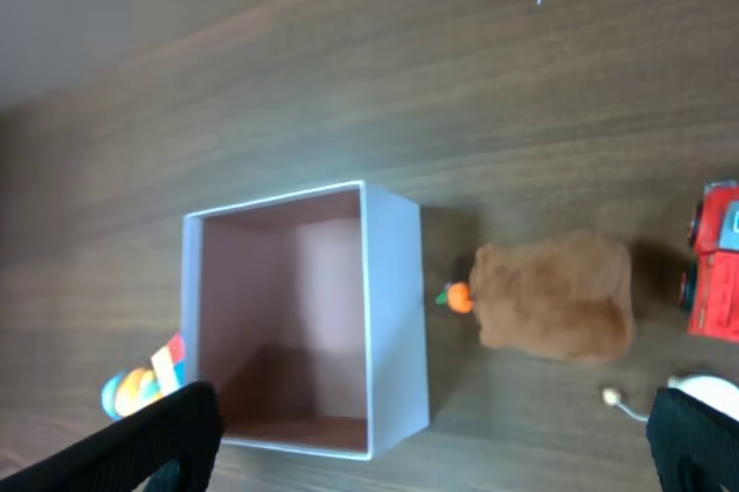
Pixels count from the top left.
Between the brown plush located at column 552, row 284 and the container located at column 305, row 323, the closer to the fingers is the brown plush.
